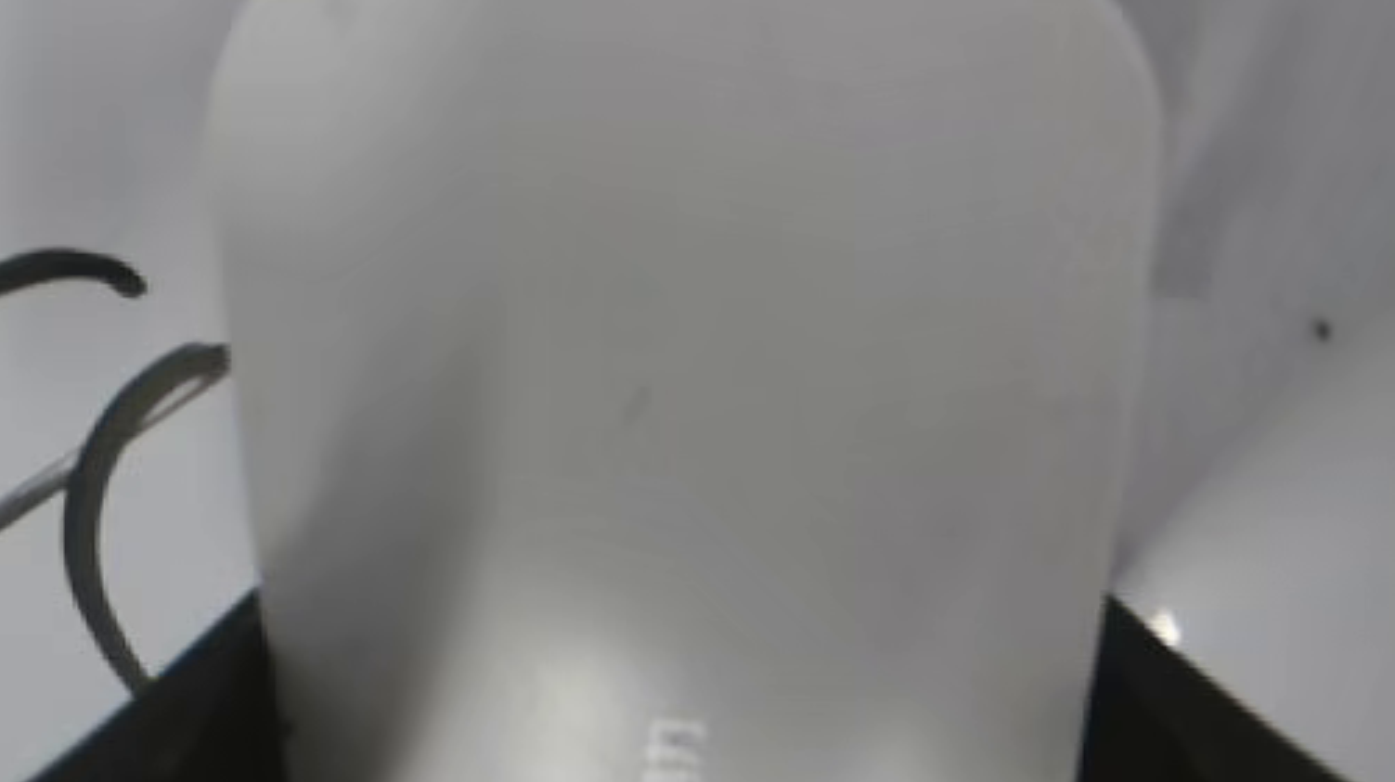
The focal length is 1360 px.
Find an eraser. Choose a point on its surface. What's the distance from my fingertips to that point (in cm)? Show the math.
Where the fingertips would meet: at (669, 667), depth ~ 12.1 cm
Eraser: at (678, 460), depth ~ 9.7 cm
Forward = object depth - fingertip depth = 9.7 - 12.1 = -2.4 cm
Right of the fingertips ~ 0.1 cm
Down from the fingertips ~ -2.0 cm
Distance = sqrt(forward**2 + right**2 + down**2) = sqrt((-2.4)**2 + 0.1**2 + (-2.0)**2) = 3.1 cm
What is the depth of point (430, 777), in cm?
10.6
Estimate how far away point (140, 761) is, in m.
0.087
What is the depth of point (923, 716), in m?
0.105
